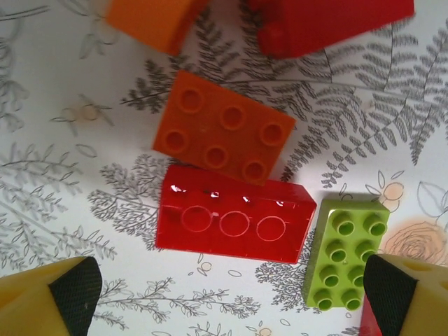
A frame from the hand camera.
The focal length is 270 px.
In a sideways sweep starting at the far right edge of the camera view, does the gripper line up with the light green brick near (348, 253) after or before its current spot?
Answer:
before
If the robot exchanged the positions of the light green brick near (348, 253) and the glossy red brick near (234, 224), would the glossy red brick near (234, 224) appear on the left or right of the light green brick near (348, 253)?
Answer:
right
